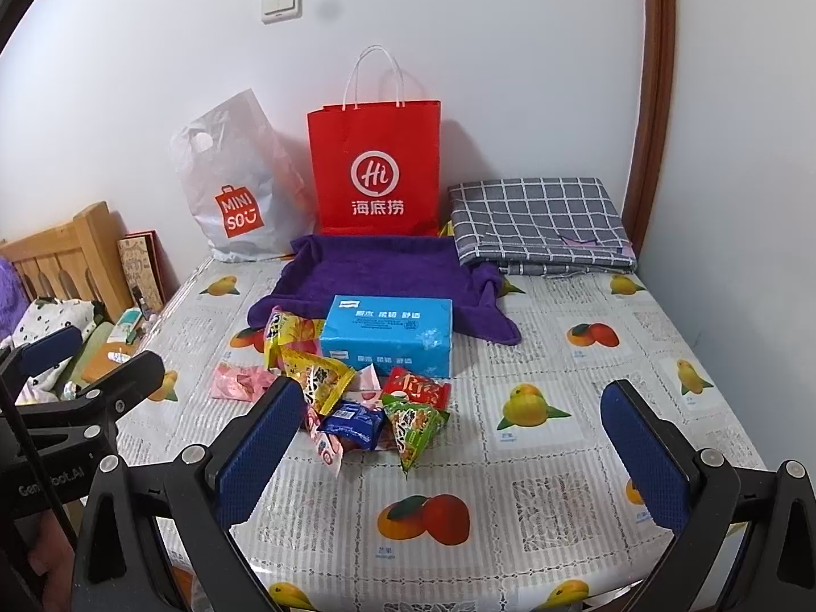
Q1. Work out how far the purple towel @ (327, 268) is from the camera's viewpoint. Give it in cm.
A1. 59.9 cm

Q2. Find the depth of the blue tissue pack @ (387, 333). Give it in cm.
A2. 39.1 cm

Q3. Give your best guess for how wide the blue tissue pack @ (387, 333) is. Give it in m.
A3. 0.097 m

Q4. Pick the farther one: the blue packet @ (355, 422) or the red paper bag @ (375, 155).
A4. the red paper bag

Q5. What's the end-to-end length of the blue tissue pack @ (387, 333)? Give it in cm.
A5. 15.1 cm

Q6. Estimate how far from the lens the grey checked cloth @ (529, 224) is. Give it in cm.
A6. 64.8 cm

